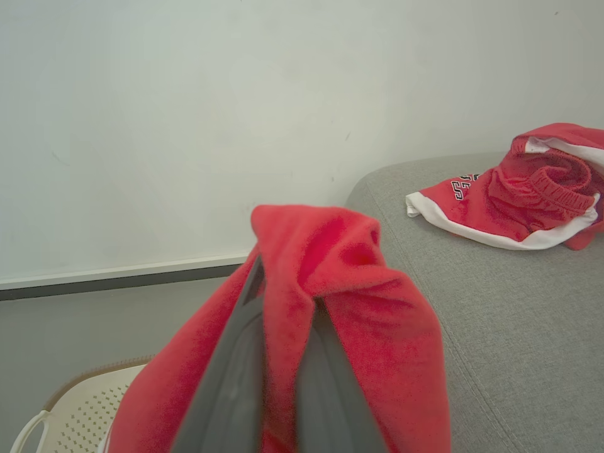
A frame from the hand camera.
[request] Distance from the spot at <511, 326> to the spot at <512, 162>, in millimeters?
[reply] Looks like 190 mm.
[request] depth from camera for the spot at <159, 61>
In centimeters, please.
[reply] Roughly 55.3 cm from the viewpoint.
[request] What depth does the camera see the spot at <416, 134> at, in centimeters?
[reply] Around 67.6 cm.
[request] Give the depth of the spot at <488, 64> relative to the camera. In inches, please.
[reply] It's roughly 24.1 in from the lens.
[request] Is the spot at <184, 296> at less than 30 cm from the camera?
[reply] no
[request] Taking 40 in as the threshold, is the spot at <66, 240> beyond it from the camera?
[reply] no
